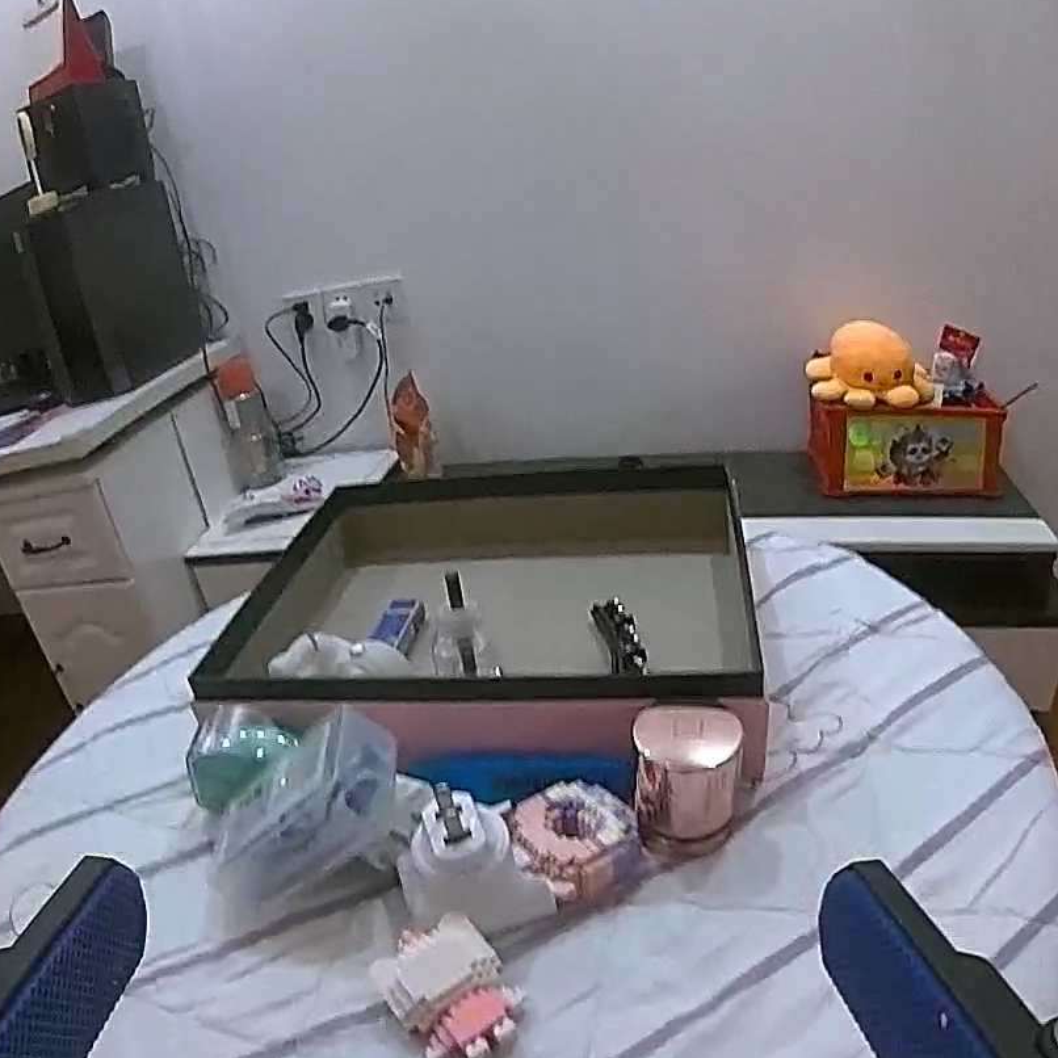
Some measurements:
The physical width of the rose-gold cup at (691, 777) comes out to 4.3 centimetres.
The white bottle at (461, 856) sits 28.7 centimetres from the camera.
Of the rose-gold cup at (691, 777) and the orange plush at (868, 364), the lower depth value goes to the rose-gold cup.
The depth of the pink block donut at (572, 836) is 32.6 centimetres.
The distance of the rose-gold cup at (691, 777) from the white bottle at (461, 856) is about 9.3 centimetres.
